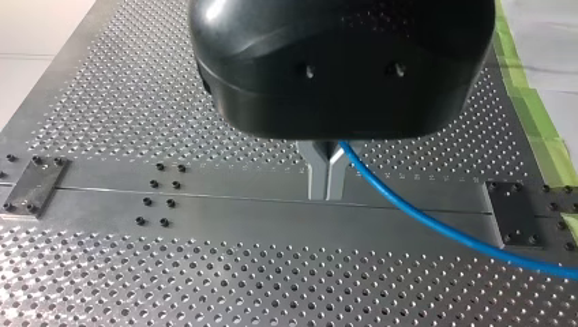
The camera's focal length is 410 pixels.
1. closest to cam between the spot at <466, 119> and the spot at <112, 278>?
The spot at <112, 278>.
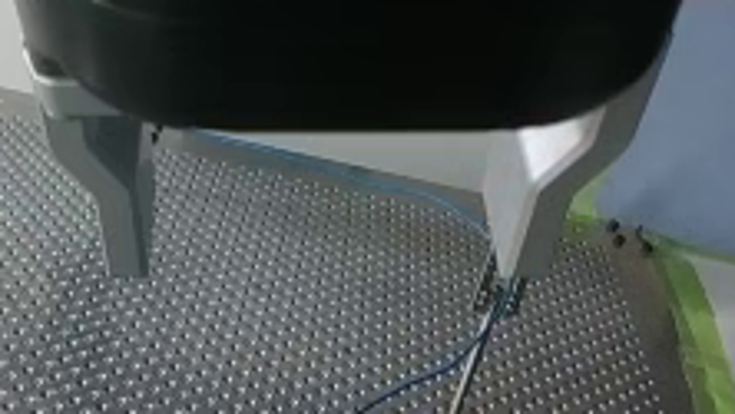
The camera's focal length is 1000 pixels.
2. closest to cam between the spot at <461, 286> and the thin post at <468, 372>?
The thin post at <468, 372>.
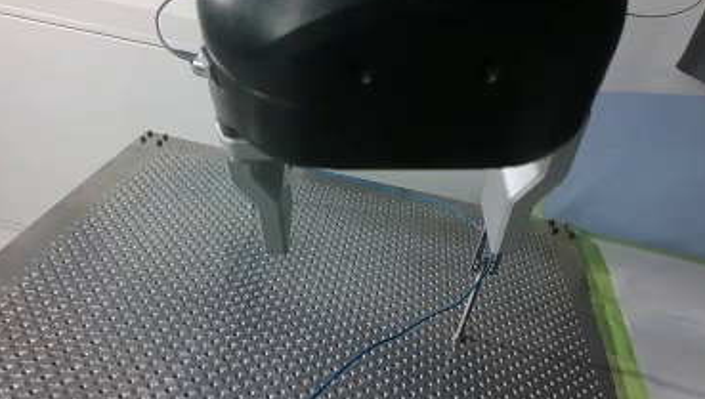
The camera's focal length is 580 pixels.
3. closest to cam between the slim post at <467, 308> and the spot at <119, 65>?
The slim post at <467, 308>.
